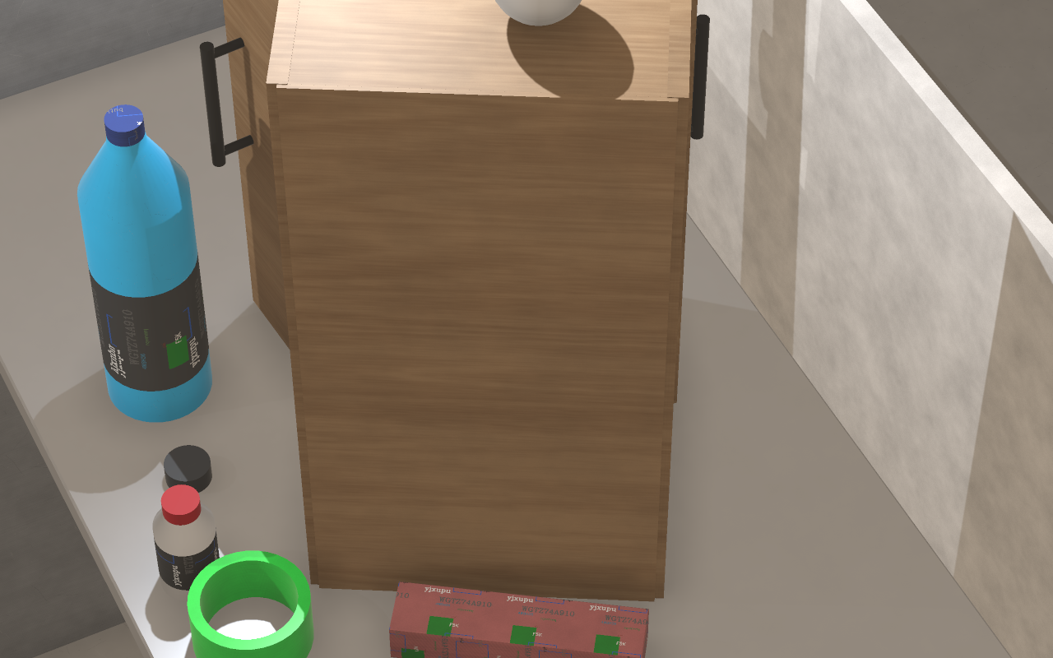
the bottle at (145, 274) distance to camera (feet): 8.1
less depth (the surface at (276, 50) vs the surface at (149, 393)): surface at (276, 50)
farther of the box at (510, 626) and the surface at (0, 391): surface at (0, 391)
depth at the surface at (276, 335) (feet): 8.8
